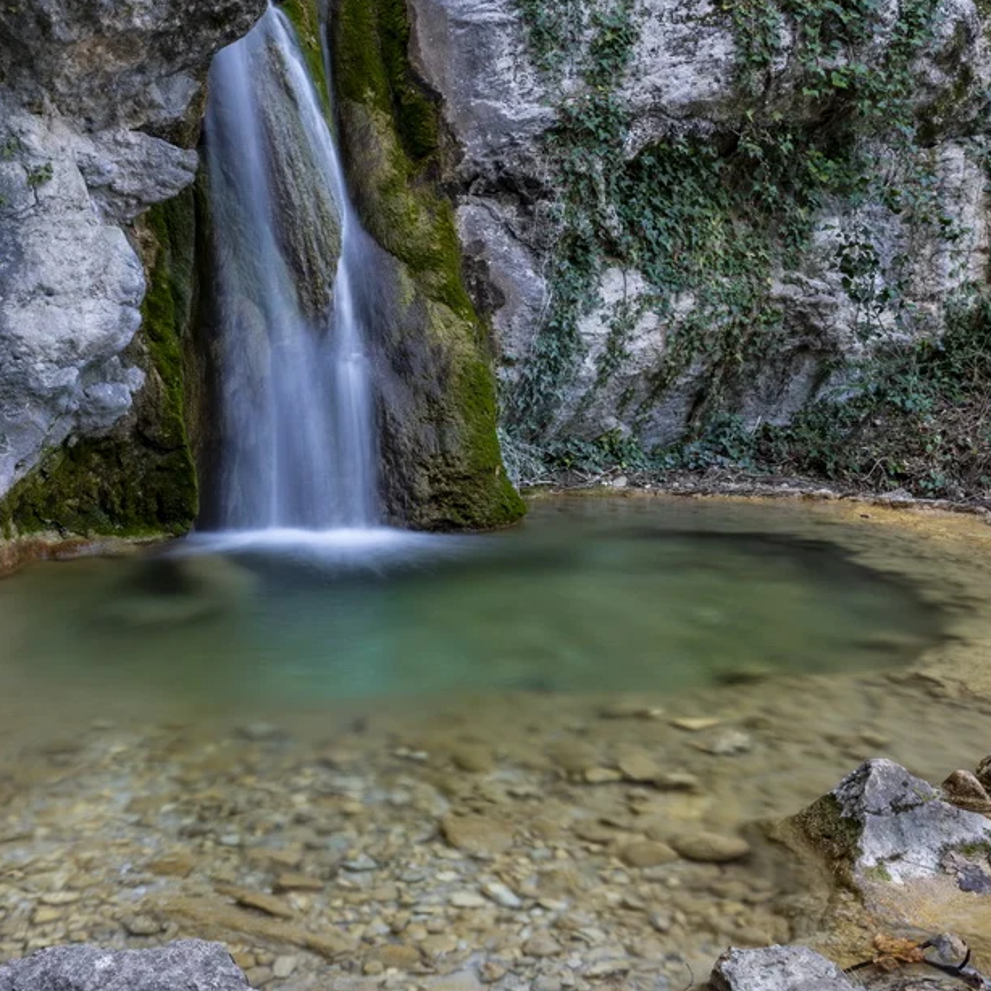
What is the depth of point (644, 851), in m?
2.998
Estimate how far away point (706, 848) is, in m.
3.050
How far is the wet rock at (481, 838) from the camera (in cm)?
309.0
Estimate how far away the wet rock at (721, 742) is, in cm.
386.3
